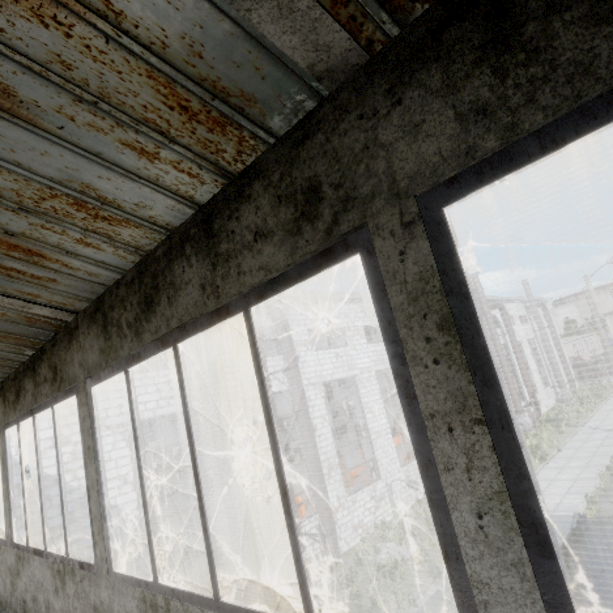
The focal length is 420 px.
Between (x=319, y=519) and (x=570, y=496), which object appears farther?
(x=570, y=496)

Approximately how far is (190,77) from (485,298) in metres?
36.0

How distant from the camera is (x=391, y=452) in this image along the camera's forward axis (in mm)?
21542

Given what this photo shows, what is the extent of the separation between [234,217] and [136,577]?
2.57 m

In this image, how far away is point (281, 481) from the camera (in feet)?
6.14

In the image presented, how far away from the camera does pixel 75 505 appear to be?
11.3 meters

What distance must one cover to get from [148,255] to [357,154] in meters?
1.69

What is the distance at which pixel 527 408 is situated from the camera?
36.6 meters

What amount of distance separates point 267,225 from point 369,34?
0.84 metres

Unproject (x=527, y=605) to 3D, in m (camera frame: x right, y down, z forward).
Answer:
(0.62, 0.84, 1.18)

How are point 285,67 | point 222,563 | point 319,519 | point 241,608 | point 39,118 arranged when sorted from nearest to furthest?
point 285,67 → point 39,118 → point 241,608 → point 222,563 → point 319,519

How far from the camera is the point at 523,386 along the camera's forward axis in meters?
37.7

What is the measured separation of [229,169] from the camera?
6.73ft

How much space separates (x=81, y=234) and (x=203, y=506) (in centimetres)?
175

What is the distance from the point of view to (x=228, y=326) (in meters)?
16.7

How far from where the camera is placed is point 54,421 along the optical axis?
4083mm

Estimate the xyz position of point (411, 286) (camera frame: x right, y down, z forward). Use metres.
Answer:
(0.35, -0.07, 1.42)

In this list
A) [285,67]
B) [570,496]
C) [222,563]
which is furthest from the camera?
[570,496]

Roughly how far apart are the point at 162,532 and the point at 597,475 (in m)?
24.0

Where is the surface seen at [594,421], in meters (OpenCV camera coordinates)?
(20.85, 8.32, 30.61)

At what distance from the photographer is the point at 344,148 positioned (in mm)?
1605

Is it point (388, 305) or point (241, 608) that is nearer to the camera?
point (388, 305)

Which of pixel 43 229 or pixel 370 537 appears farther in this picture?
pixel 370 537
